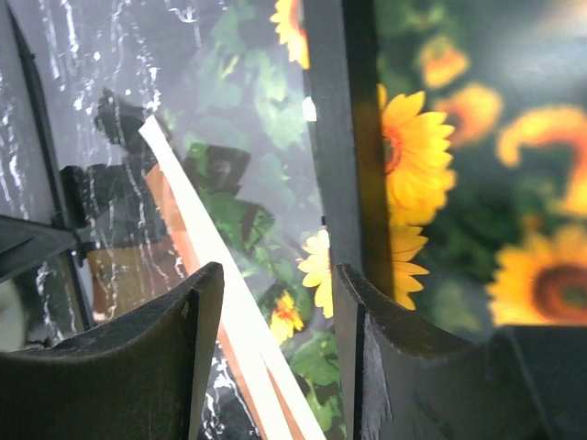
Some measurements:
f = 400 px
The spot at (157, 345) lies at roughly 0.078 m from the camera.
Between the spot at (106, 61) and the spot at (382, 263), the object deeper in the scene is the spot at (106, 61).
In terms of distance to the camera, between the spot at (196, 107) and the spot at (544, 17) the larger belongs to the spot at (196, 107).
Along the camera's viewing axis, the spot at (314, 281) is 0.222 m out.
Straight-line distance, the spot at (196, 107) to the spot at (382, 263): 0.148 m.
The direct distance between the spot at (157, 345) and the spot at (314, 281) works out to 0.150 m.
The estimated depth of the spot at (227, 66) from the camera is 0.224 m.
